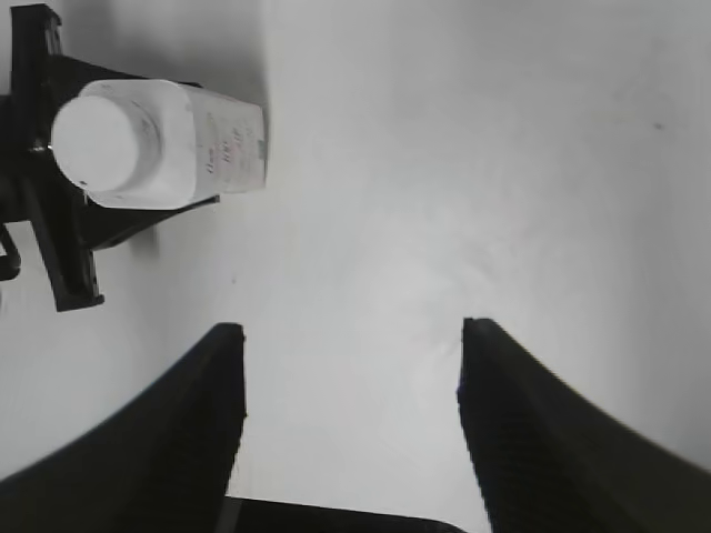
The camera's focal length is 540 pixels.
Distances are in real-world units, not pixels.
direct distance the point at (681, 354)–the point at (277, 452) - 10.0 in
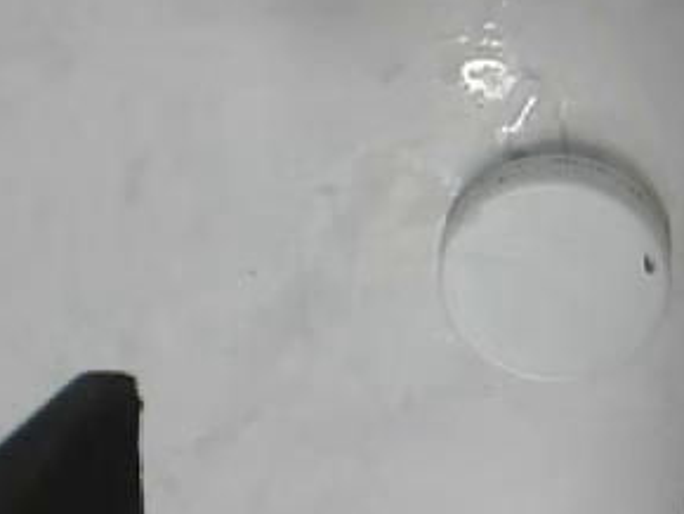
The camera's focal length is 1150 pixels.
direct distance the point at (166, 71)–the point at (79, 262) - 1.6 in
